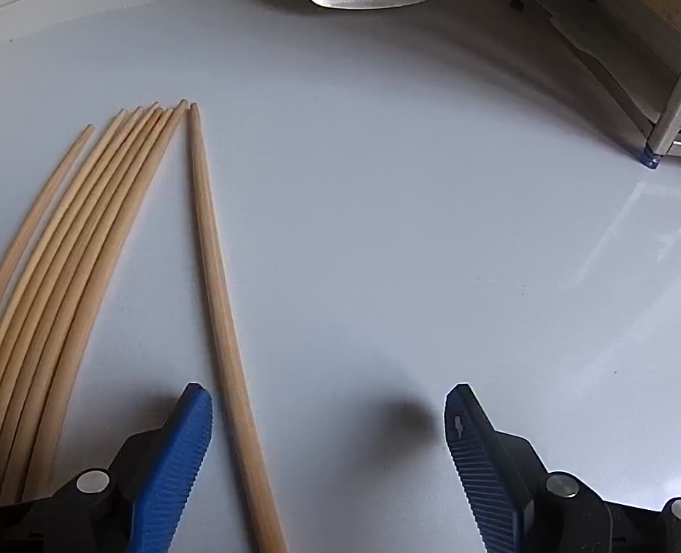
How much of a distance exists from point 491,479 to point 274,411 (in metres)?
0.07

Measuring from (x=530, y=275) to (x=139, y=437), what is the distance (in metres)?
0.14

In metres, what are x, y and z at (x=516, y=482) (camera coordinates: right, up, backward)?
(0.034, -0.039, -0.074)

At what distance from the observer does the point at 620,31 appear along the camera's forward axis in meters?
0.27

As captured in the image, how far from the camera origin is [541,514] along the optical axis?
68mm

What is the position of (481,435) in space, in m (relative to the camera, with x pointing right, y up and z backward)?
(0.031, -0.034, -0.089)

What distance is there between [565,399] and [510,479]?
67 millimetres

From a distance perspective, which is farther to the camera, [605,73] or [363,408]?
[605,73]

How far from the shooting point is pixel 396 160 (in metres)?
0.19

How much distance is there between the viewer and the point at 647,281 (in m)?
0.16

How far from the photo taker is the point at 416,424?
0.12 metres

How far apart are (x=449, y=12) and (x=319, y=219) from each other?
9.66 inches

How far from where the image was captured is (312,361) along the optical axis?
134mm

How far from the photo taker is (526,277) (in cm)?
15.5

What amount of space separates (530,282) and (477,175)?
5.7cm

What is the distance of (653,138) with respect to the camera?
18.9cm

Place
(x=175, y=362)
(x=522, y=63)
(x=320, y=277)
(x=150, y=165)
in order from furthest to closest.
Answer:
(x=522, y=63)
(x=150, y=165)
(x=320, y=277)
(x=175, y=362)

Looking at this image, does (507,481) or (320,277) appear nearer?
(507,481)

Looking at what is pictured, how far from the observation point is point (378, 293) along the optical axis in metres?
0.15

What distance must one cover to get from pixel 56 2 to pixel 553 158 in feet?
1.39

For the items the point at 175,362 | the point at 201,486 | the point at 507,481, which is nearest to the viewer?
the point at 507,481

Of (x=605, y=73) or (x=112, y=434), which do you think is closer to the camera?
(x=112, y=434)

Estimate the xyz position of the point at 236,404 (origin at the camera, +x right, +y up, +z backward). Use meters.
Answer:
(-0.030, -0.037, -0.124)
